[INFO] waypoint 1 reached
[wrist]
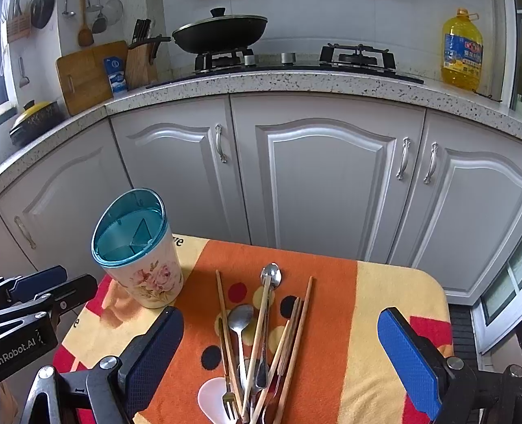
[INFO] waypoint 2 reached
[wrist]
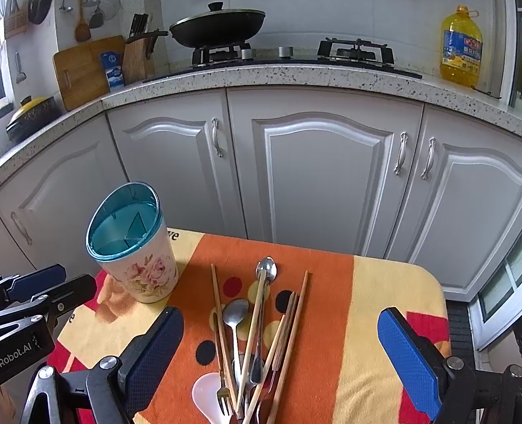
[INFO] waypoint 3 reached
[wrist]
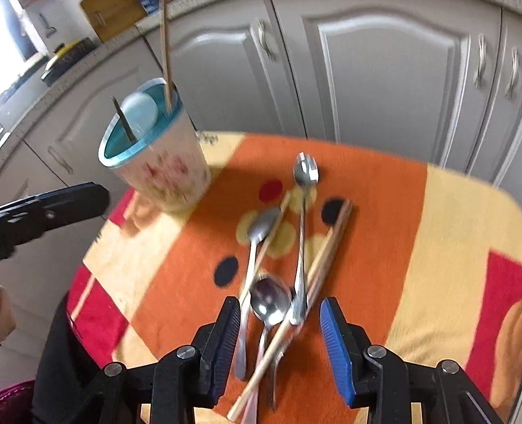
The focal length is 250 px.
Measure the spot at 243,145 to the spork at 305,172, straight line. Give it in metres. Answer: That's roughly 0.126 meters.
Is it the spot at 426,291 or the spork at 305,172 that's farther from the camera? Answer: I'd go with the spork at 305,172.
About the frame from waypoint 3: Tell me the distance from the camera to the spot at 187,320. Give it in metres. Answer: Roughly 0.230 meters.
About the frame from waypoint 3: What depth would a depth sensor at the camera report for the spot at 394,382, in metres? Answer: 0.053 meters or so.
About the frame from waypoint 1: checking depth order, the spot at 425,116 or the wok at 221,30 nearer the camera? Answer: It looks like the spot at 425,116 is nearer.
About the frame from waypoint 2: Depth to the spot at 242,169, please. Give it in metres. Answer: The depth is 0.676 meters.
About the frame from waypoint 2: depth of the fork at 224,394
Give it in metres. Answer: Roughly 0.227 meters from the viewpoint.
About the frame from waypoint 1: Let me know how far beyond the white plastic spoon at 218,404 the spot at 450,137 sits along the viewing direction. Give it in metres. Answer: It's 0.206 meters farther away.
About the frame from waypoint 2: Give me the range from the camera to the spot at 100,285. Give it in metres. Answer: 0.374 meters.
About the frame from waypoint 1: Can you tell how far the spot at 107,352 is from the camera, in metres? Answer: Maybe 0.280 meters.
